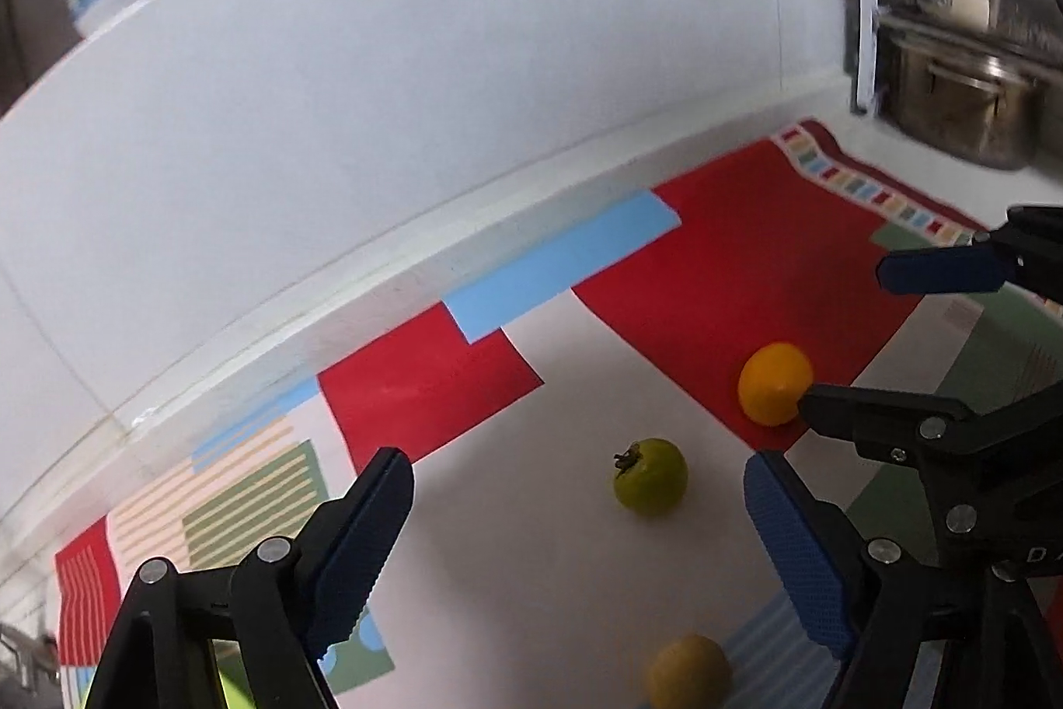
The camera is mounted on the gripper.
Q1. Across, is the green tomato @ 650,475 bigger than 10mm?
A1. Yep

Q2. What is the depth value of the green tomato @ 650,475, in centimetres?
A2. About 16.4cm

